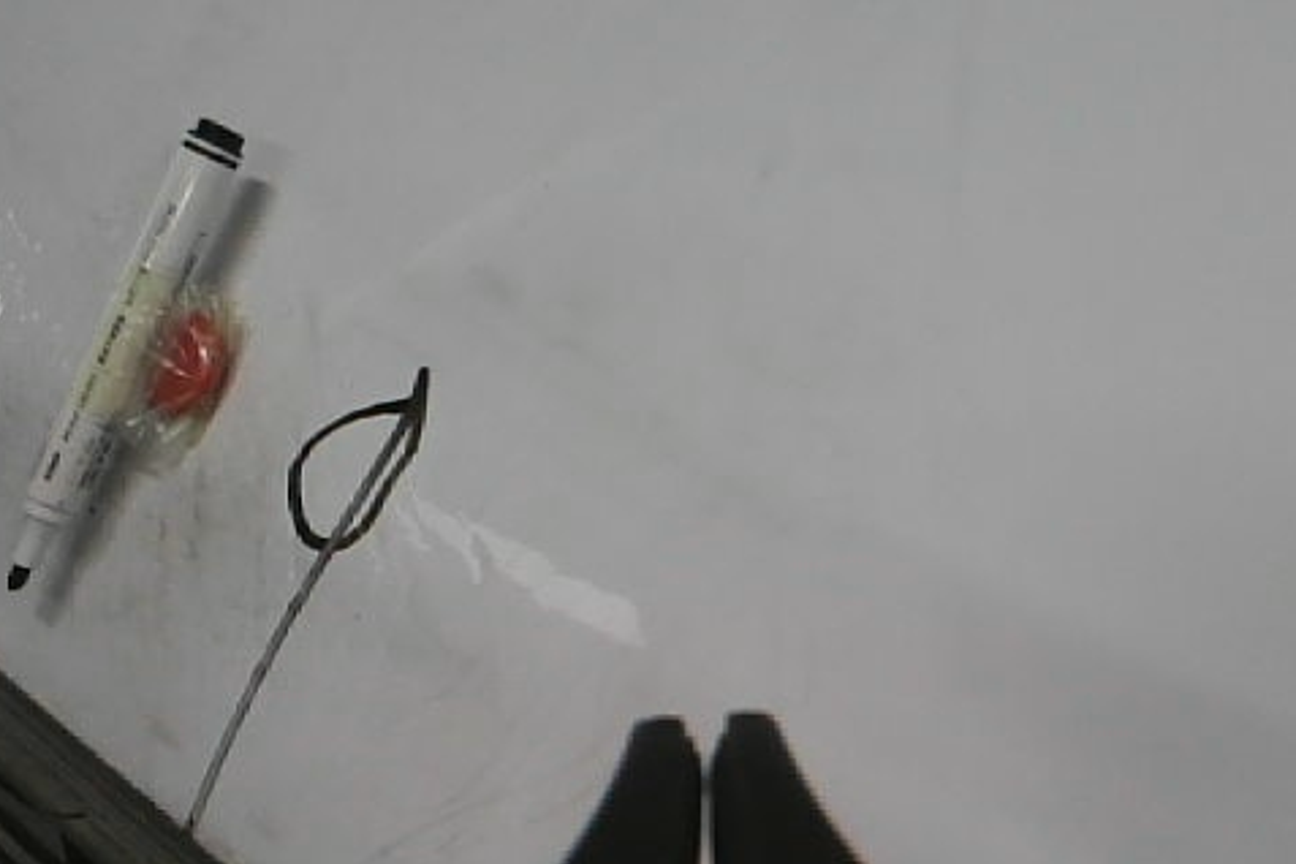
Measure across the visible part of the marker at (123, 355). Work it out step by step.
Actual size ≈ 14.5 cm
Edges: (19, 589), (225, 128)
Apparent size = √((225 − 19)² + (589 − 128)²) = 505 px
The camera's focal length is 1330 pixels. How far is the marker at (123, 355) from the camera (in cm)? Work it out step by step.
Depth = focal length × actual size / apparent size = 1330 × 14.5 / 505 = 38.2 cm
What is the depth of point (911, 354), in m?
0.284
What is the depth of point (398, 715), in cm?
32.7
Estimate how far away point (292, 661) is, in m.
0.346
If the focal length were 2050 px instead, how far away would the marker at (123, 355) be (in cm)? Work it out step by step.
Depth = focal length × actual size / apparent size = 2050 × 14.5 / 505 = 58.9 cm
